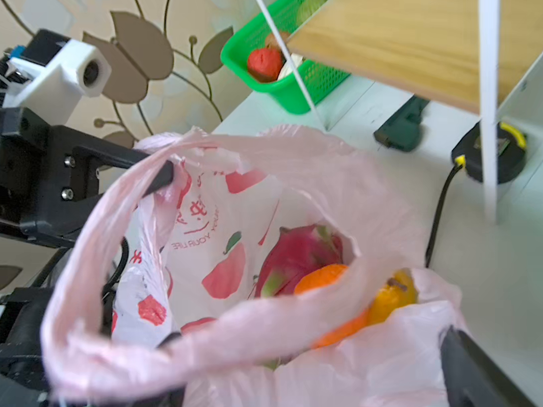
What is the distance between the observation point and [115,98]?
656 millimetres

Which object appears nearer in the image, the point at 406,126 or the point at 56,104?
the point at 56,104

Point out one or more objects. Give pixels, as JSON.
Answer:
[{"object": "pink dragon fruit", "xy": [298, 252]}, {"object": "yellow pear-like fruit", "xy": [392, 293]}]

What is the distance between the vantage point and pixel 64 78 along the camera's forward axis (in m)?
0.27

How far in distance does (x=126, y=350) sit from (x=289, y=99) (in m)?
0.51

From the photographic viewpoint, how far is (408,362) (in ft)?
0.63

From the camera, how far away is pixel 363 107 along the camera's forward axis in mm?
528

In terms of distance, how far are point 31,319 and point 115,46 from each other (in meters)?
0.44

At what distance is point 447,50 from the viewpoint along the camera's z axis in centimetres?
27.5

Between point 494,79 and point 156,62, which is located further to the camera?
point 156,62

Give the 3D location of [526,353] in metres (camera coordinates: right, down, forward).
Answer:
(0.219, 0.120, 0.277)

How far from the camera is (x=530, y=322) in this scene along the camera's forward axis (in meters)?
0.28

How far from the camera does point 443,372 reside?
0.247 ft

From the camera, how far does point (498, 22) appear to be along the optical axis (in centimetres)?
16.9

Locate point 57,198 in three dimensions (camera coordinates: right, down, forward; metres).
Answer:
(-0.133, -0.005, 0.234)

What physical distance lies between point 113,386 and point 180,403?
24 millimetres

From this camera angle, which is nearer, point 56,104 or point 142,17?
point 56,104

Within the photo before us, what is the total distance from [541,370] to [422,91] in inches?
9.43
